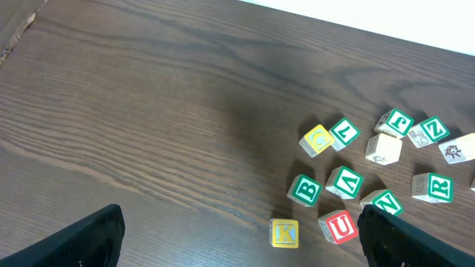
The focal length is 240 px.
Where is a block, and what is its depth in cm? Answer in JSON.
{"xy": [384, 145], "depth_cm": 30.8}
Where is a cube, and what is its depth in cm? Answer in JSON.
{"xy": [340, 231], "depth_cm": 27.8}
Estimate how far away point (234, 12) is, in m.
0.411
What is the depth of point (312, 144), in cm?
31.0
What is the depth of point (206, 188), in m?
0.323
